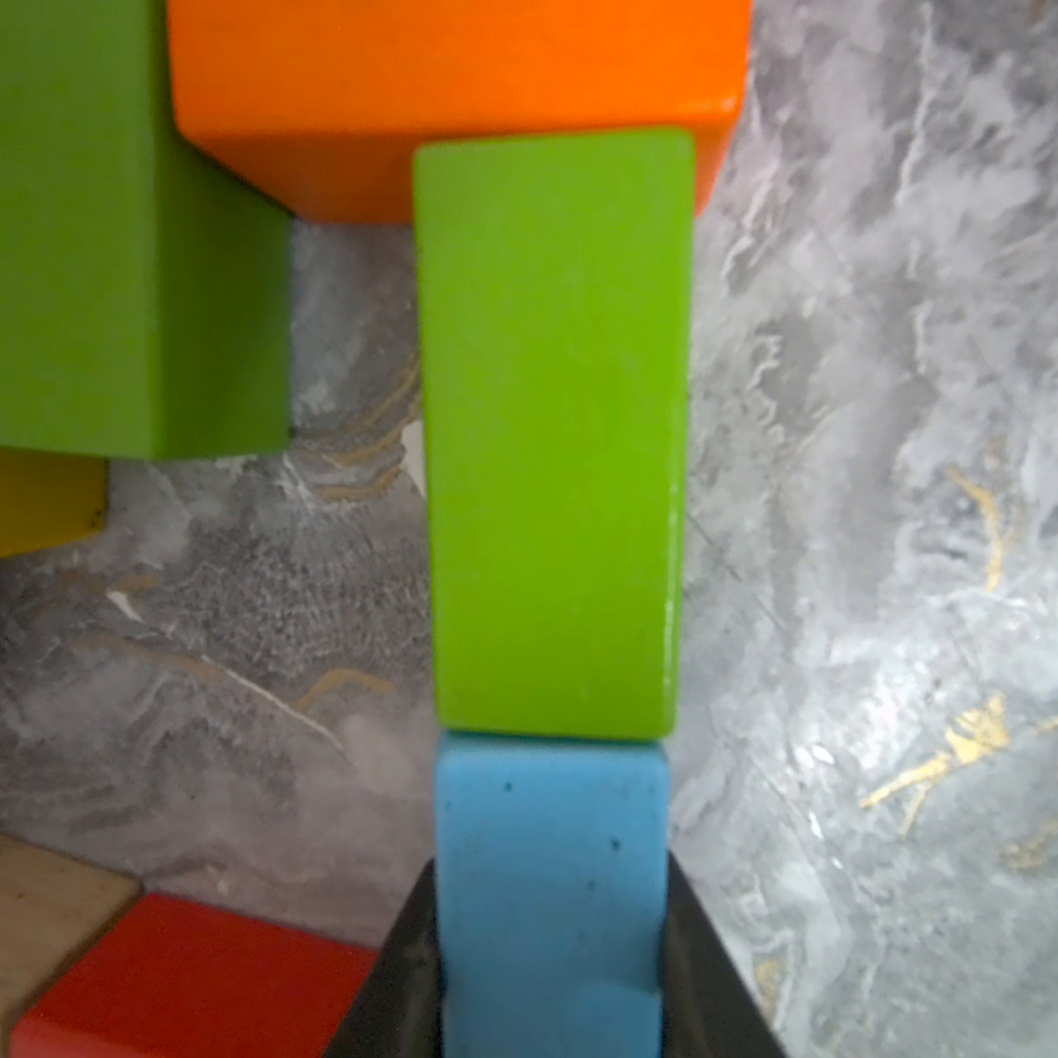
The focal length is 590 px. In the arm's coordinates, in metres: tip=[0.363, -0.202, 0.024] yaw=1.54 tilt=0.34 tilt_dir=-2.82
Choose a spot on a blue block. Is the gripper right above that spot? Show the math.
Blue block: pixel (546, 826)
Spot straight below the gripper: (549, 876)
Error right in the picture: about 0.002 m
Error up in the picture: about 0.022 m
Picture right, in the arm's axes = (cos(yaw), sin(yaw)) = (cos(1.54), sin(1.54)) = (0.031, 1.000)
Picture up, in the arm's axes = (-sin(yaw), cos(yaw)) = (-1.000, 0.031)
Move = error right * picture right + error up * picture up = 0.002 * (0.031, 1.000) + 0.022 * (-1.000, 0.031) = (-0.022, 0.003) m
New position = tip + move = (0.363, -0.202) + (-0.022, 0.003) = (0.341, -0.199) m
Length of the move = sqrt((-0.022)^2 + 0.003^2) = 0.022 m
Lined up (within 0.02 m)? 0.022 >= 0.02, so no
